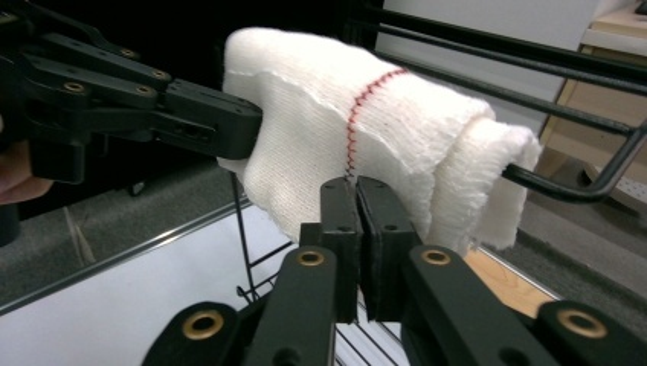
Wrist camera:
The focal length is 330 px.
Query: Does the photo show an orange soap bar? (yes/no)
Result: no
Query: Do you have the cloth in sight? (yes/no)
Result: yes
